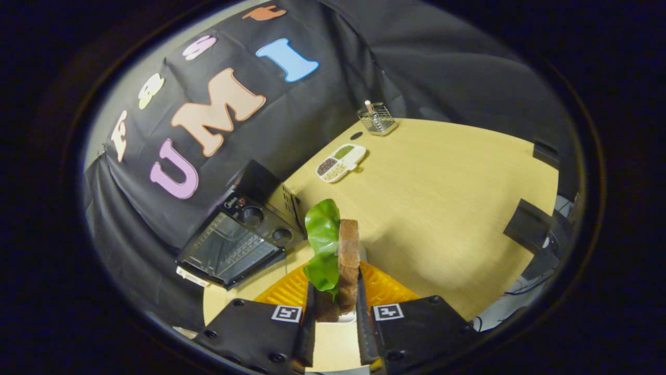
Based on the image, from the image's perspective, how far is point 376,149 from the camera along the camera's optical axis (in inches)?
17.61

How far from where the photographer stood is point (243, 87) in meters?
0.461

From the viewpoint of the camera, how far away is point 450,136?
30.0 cm

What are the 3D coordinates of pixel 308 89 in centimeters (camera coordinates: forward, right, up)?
(55.1, -11.3, 48.1)

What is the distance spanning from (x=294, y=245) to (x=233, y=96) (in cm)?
65.8

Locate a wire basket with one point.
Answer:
(377, 119)

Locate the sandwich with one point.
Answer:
[344,260]

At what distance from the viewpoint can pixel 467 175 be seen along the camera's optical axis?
22.0 centimetres

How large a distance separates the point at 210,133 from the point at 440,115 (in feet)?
3.433

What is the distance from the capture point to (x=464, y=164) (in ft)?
0.776

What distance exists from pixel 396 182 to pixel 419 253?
168 mm

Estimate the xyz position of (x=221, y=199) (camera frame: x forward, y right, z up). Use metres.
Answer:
(0.230, -0.186, -0.009)

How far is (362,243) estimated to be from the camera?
258 millimetres

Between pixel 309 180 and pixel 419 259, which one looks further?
pixel 309 180

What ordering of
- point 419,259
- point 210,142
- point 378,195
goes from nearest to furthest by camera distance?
point 419,259
point 378,195
point 210,142

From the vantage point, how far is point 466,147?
25.4cm

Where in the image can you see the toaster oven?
[240, 242]

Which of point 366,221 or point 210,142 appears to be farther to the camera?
point 210,142

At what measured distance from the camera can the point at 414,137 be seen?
0.382 m

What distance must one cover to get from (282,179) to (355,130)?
0.388m
